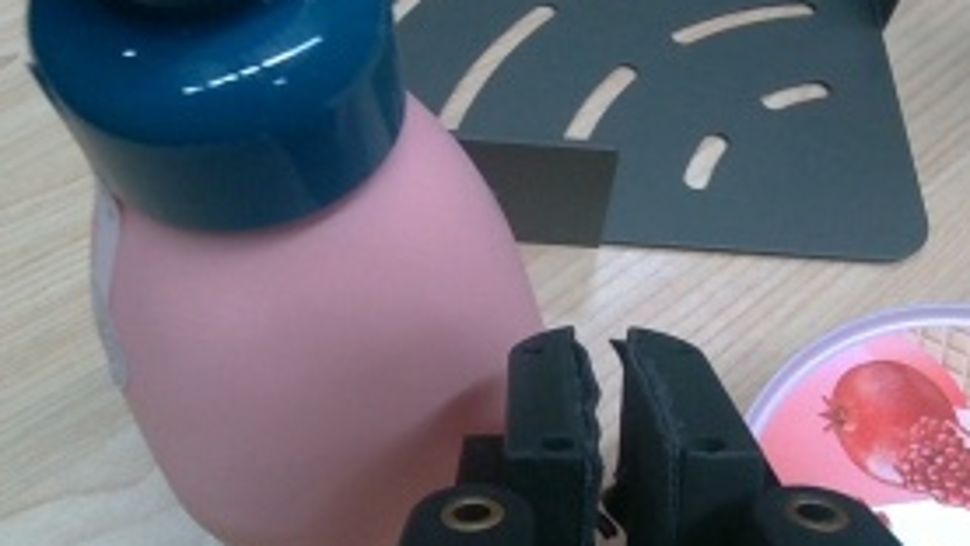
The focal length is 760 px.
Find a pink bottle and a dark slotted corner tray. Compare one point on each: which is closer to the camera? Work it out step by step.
Pink bottle: at (313, 295), depth ~ 8.0 cm
Dark slotted corner tray: at (810, 194), depth ~ 23.6 cm
Comparison: 8.0 < 23.6
Answer: pink bottle
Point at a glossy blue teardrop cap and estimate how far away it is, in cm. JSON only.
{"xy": [215, 71], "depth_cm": 7.4}
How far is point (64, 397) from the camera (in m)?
0.199
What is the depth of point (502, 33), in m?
0.264
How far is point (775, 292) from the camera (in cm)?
22.1
